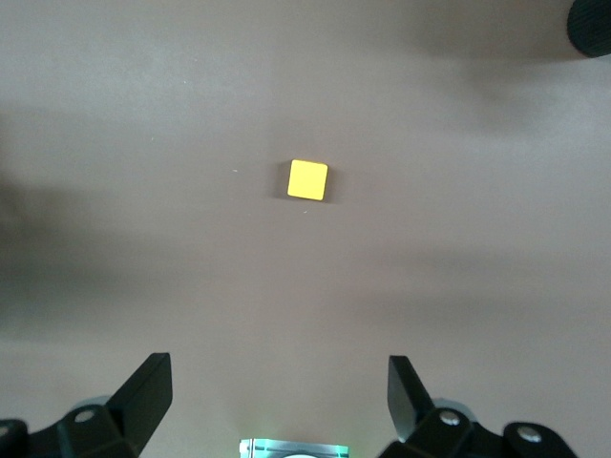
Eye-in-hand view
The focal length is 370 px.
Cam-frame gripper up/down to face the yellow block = Up
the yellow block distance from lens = 0.513 metres
